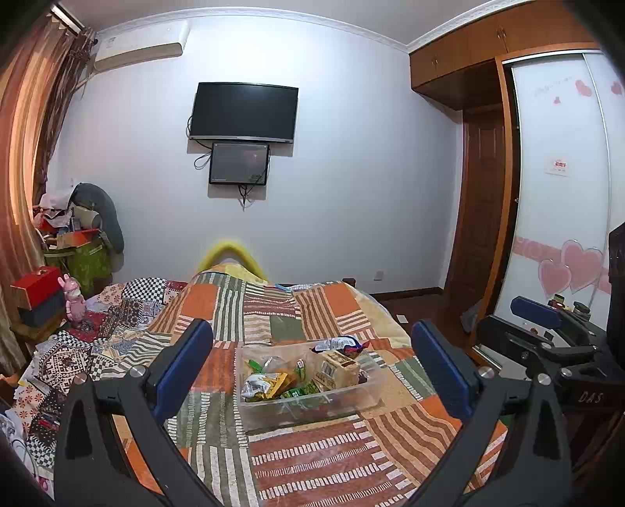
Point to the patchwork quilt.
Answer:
[313, 460]

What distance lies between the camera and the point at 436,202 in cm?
210.3

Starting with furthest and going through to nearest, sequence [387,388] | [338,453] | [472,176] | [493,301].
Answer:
1. [472,176]
2. [493,301]
3. [387,388]
4. [338,453]

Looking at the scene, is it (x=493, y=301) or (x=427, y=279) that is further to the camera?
(x=427, y=279)

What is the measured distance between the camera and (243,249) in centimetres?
167.6

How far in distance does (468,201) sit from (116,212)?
3.07 meters

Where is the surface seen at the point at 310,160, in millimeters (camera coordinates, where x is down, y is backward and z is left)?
(-675, -1667, 23)

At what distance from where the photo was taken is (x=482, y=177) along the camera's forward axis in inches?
70.10

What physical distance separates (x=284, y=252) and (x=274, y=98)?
113.7cm

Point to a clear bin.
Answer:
[313,399]

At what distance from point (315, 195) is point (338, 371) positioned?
1.52m

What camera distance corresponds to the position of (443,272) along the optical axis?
91.66 inches

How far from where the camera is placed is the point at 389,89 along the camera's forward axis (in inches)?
65.72

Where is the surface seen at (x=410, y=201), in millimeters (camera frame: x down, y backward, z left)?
(-459, -2006, -870)

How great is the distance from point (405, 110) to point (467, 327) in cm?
192.8

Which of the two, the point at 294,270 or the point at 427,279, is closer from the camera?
the point at 294,270

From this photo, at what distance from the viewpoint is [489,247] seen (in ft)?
5.72

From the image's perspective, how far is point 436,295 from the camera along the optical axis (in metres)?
2.36

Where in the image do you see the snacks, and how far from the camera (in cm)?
(274,384), 33.0 cm

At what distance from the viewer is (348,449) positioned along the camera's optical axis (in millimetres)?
270
